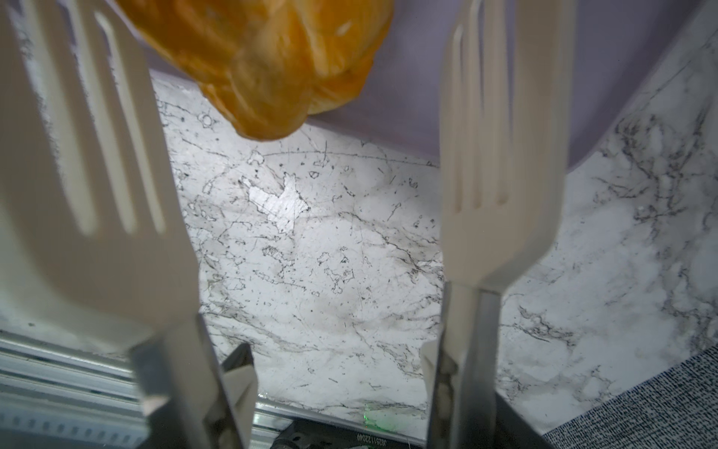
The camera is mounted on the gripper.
Operator: How far into the scene is the surface at 488,435, counting from the camera? Give it in centimetres. Answer in JSON.
Robot: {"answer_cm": 6.1}
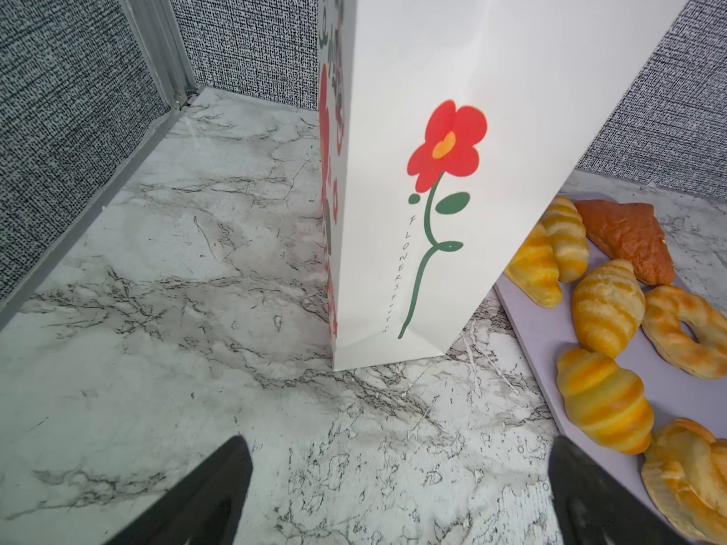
Operator: How far into the scene is the surface at 287,133, counting from the camera? Give it in centimetres. Answer in JSON.
Robot: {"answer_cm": 45.9}
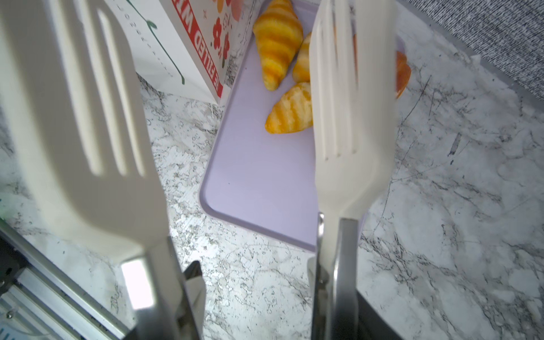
Operator: How far into the scene is the surface at 195,11, counting from the camera? Give it in centimetres. Answer in JSON.
Robot: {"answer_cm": 19.0}
